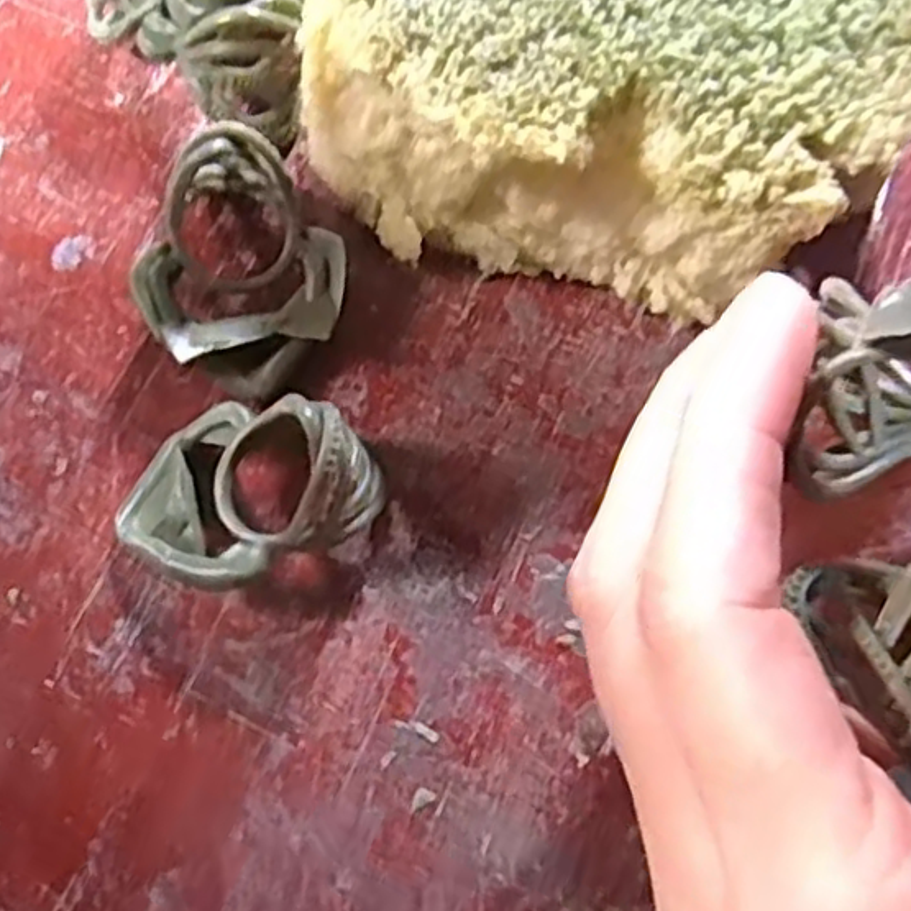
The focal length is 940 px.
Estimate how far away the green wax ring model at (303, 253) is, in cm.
16.1
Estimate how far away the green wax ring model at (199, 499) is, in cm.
15.2
